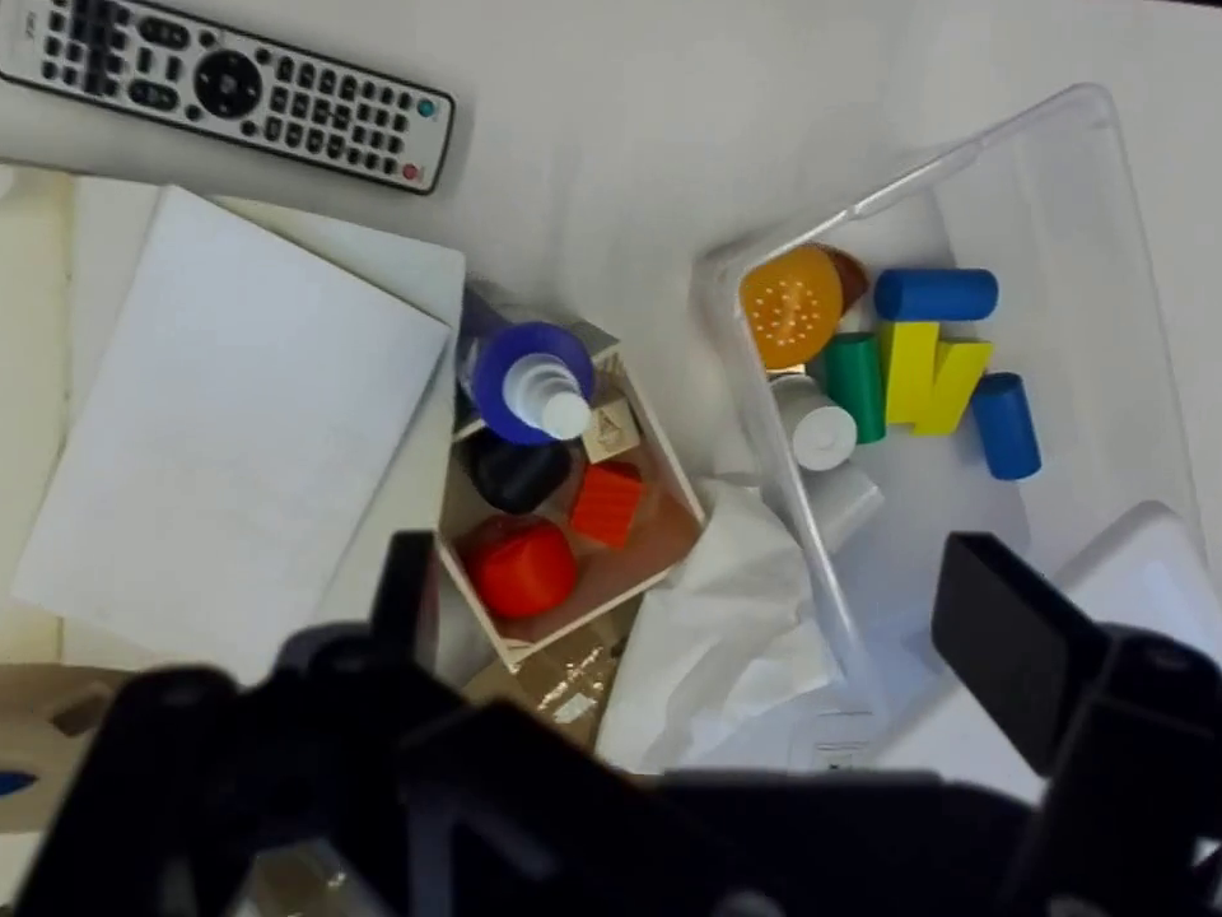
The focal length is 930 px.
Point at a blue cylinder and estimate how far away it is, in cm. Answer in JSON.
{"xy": [940, 294], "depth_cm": 51.6}
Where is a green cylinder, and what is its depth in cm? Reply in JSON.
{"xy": [854, 390], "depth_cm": 52.6}
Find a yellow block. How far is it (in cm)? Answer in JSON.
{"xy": [962, 354], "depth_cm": 54.2}
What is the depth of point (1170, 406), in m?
0.490
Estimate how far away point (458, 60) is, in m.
0.470
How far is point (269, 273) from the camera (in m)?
0.420
